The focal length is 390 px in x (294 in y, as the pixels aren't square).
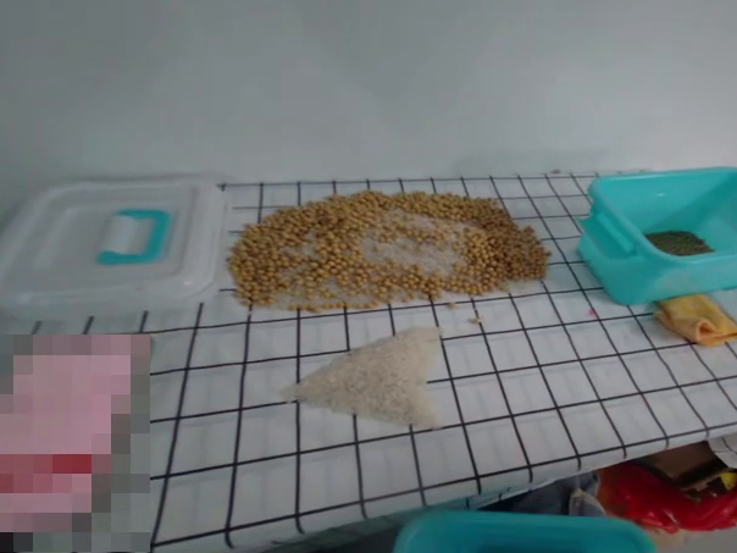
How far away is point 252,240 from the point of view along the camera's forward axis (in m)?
0.433

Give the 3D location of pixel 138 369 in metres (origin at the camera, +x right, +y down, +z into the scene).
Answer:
(-0.152, 0.089, 0.328)

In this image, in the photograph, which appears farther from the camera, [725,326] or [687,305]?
[687,305]

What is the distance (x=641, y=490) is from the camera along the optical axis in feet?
2.111

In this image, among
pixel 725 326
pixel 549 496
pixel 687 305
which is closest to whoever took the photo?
pixel 725 326

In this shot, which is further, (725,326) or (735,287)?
(735,287)

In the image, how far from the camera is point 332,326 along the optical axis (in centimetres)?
35.2

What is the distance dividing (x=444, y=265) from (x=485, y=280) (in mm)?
43

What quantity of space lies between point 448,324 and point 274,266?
168mm

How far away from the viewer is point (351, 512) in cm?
23.5

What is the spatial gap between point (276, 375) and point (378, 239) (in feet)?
0.582

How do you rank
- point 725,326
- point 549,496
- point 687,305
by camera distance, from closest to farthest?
point 725,326 → point 687,305 → point 549,496

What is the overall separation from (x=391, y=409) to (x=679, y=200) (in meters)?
0.412

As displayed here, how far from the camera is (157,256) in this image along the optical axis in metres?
0.408

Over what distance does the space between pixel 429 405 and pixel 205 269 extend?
24.4 centimetres

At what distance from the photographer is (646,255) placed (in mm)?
260

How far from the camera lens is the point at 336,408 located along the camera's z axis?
0.291m

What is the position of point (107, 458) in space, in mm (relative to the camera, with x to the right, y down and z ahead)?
(-168, 165, 309)

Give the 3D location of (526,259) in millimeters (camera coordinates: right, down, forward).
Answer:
(155, -27, 373)

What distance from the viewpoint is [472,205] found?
0.453m

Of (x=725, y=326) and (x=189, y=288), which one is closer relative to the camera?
(x=725, y=326)

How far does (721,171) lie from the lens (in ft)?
1.073

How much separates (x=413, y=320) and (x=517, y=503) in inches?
12.12
